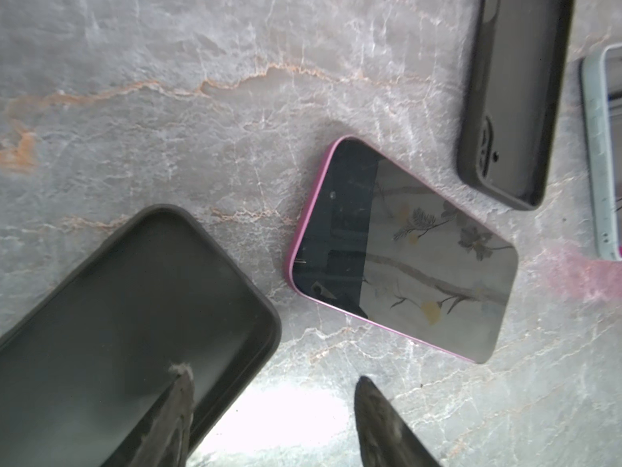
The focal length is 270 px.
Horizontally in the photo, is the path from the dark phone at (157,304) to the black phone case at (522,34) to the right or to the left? Right.
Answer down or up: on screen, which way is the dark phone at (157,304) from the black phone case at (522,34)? Down.
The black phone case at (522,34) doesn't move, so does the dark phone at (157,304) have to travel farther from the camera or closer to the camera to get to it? Farther.
